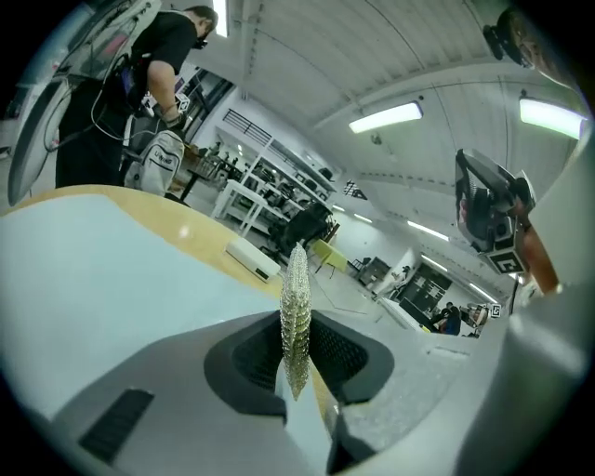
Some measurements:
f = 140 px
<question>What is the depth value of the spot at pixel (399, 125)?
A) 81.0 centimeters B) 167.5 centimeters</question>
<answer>B</answer>
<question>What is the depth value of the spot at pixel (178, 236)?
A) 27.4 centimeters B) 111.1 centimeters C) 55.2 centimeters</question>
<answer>A</answer>
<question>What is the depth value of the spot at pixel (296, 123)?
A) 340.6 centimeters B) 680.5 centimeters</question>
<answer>A</answer>
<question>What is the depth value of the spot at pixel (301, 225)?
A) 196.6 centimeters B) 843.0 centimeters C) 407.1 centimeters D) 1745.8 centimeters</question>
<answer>A</answer>
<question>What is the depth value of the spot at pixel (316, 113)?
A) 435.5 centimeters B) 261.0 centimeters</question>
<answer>B</answer>
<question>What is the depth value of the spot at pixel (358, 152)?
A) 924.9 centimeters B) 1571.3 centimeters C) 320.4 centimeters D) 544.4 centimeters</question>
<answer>C</answer>
